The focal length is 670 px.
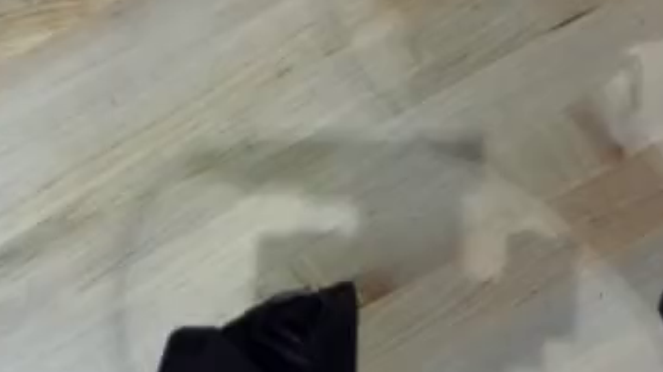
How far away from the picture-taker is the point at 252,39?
0.412 metres

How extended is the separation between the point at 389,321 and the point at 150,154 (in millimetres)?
173

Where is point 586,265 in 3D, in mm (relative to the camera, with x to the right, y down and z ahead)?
(156, 49, 404)

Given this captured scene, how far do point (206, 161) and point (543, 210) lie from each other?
205mm

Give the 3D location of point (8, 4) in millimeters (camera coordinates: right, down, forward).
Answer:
(-188, -104, 412)

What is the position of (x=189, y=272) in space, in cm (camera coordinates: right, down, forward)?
(-8.4, 5.2, 40.1)

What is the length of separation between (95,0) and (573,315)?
1.119 feet

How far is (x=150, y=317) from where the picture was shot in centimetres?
39.9

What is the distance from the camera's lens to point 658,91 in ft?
1.353

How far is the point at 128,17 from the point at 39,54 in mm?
56

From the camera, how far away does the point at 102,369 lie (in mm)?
396

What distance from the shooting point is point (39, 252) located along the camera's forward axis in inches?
15.79

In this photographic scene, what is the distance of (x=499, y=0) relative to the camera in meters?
0.416

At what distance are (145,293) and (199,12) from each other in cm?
16.9

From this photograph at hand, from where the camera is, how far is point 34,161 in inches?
15.95

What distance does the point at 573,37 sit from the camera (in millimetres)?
415

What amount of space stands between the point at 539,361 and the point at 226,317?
0.629ft

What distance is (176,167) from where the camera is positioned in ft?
1.332
